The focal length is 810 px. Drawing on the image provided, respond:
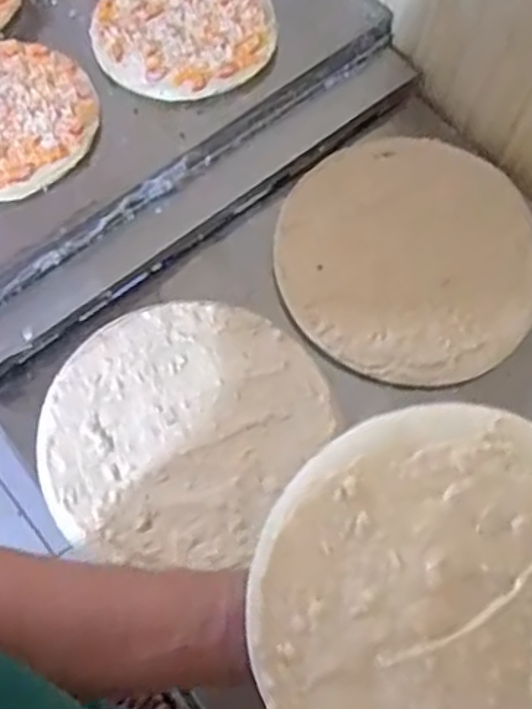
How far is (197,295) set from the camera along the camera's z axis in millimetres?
864

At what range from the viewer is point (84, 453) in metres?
0.764

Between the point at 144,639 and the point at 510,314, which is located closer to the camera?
the point at 144,639

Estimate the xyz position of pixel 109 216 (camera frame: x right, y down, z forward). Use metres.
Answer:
(-0.159, -0.140, 0.814)

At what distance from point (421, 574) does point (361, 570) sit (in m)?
0.029

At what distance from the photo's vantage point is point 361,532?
39.5 centimetres

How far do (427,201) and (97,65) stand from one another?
38.3 cm

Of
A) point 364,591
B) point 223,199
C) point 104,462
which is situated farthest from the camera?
point 223,199

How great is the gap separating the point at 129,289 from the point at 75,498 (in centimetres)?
21.7

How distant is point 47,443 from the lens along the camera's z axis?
0.761 metres

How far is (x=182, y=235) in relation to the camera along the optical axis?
831mm

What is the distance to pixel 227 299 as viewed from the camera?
866 millimetres

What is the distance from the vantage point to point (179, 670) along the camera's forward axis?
0.411m

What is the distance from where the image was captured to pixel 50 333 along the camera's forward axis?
0.796 meters

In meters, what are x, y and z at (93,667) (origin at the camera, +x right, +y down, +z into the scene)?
(-0.087, 0.156, 0.407)

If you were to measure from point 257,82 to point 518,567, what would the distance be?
24.69 inches

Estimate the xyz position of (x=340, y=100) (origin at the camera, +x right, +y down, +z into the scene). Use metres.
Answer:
(0.083, -0.284, 0.907)

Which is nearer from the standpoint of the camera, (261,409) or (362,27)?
(261,409)

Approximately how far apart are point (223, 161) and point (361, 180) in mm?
153

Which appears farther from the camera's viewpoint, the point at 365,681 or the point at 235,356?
the point at 235,356

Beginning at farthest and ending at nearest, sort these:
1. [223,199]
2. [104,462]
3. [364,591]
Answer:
[223,199] → [104,462] → [364,591]

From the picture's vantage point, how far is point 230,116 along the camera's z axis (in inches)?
33.92

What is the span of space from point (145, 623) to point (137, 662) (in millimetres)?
19
